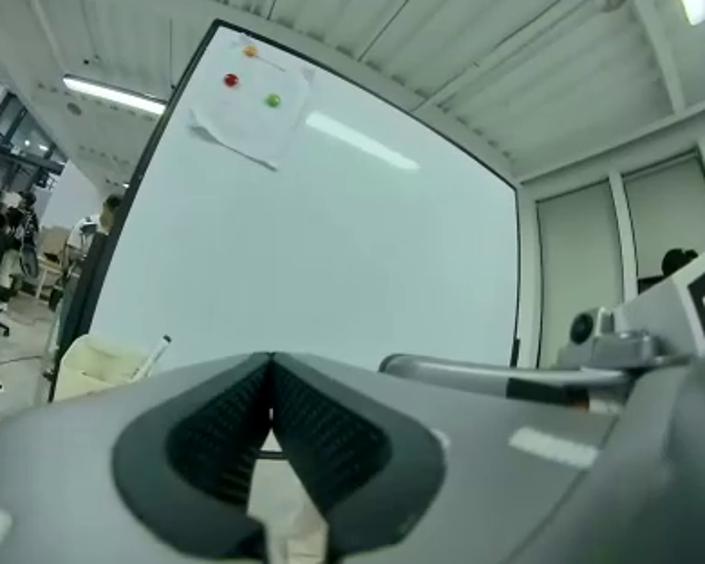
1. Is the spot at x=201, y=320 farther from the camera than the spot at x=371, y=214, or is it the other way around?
the spot at x=371, y=214
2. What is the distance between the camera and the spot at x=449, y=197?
approx. 74.1 centimetres
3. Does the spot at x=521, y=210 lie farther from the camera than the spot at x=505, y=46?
yes
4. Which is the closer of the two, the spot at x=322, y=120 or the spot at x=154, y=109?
the spot at x=322, y=120
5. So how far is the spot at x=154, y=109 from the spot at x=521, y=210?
approx. 352.1 centimetres
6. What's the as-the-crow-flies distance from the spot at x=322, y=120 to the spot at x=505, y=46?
approx. 141.1 centimetres
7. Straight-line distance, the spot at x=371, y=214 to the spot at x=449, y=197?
approx. 28.9 centimetres
